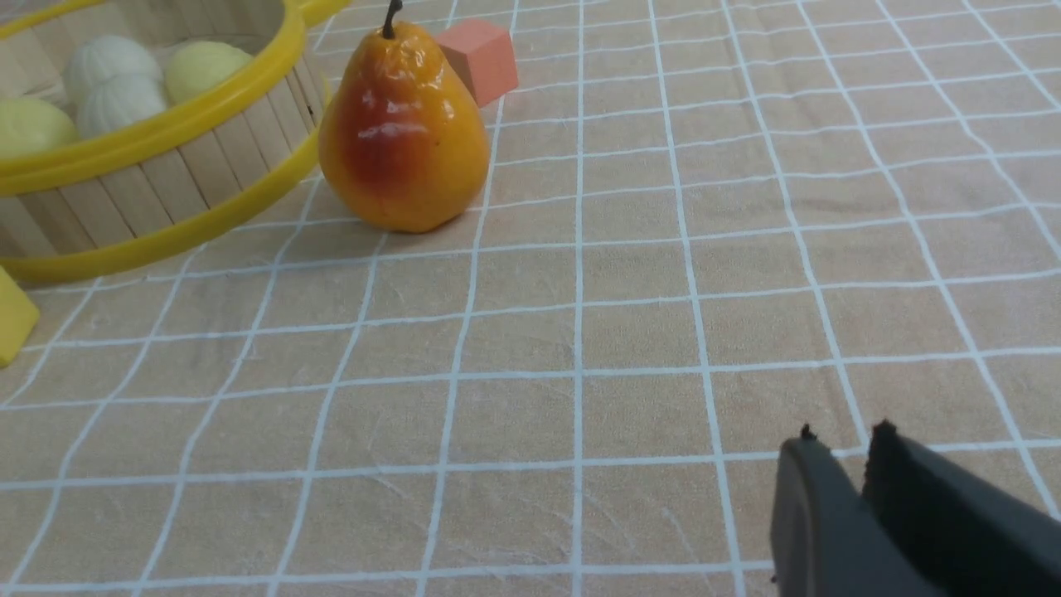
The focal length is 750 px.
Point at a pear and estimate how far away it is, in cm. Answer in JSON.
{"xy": [404, 133], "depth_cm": 32.1}
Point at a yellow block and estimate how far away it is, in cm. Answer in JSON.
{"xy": [12, 319], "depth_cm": 33.9}
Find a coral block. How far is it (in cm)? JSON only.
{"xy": [482, 60], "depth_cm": 43.3}
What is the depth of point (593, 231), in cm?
34.8
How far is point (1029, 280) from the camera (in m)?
0.289
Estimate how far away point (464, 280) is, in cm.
33.6
